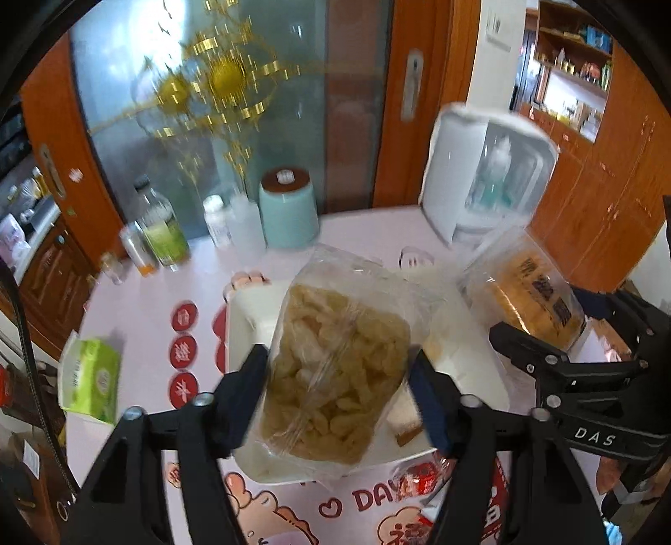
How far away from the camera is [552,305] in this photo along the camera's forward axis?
0.433ft

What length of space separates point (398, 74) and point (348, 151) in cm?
20.3

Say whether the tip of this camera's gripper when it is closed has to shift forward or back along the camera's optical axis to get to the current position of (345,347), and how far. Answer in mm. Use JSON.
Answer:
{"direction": "back", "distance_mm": 32}

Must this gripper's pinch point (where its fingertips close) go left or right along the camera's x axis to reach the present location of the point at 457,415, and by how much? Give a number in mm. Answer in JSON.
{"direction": "right", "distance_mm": 40}

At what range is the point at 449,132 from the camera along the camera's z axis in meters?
0.38

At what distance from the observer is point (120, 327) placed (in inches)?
14.42

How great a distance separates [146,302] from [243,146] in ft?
1.17

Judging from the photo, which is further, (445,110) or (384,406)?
(445,110)

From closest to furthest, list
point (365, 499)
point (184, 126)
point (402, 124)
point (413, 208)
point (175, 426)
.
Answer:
point (175, 426) < point (365, 499) < point (184, 126) < point (402, 124) < point (413, 208)

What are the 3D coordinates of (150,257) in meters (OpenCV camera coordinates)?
(-0.372, -0.055, 0.427)

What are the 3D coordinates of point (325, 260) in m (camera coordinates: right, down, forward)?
(-0.004, -0.010, 0.111)

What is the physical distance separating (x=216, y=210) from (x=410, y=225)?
0.41m

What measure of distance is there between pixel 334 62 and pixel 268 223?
0.34 m

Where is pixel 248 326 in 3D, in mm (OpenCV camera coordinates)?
(-126, 62, 362)

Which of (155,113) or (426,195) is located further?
(426,195)

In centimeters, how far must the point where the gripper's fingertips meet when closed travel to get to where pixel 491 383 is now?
25.2

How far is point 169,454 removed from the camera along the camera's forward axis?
0.815ft

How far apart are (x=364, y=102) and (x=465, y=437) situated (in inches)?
21.16

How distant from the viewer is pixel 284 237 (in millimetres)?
467

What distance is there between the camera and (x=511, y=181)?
0.41 metres

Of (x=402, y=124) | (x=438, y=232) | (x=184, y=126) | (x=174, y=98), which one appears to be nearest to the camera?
(x=174, y=98)

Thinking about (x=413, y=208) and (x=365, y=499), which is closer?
(x=365, y=499)

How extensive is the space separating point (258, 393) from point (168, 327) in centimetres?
38.6

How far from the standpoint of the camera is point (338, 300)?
0.332 ft

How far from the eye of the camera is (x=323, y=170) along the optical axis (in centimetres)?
52.8

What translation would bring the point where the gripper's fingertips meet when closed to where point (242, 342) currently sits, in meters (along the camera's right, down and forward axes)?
(-0.121, 0.042, 0.192)

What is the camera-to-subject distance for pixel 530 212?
1.452 feet
